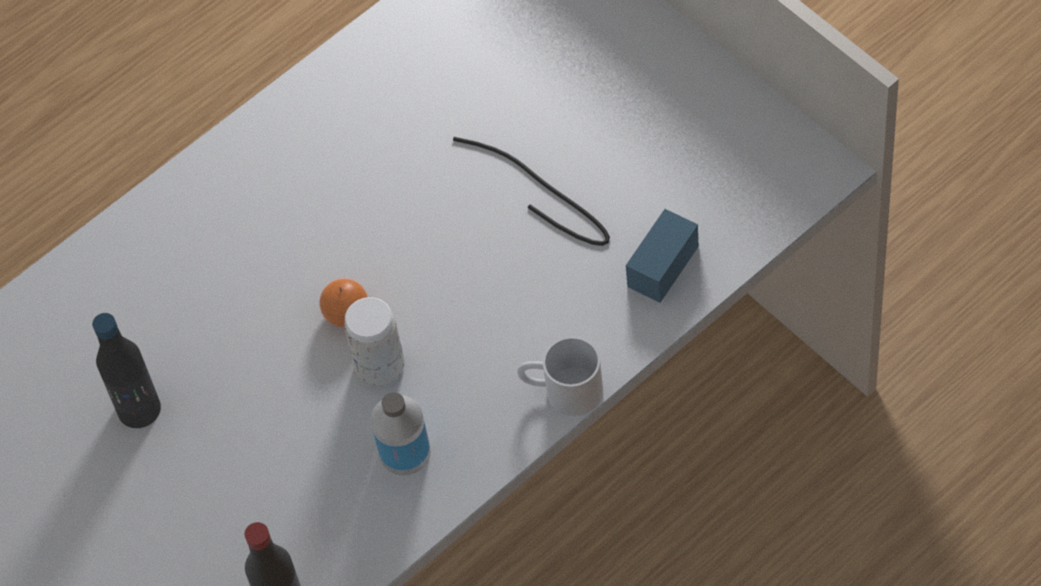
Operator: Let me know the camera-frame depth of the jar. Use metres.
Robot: 3.56
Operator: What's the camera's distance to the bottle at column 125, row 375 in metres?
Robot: 3.54
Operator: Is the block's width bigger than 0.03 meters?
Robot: Yes
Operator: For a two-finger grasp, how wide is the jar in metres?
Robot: 0.07
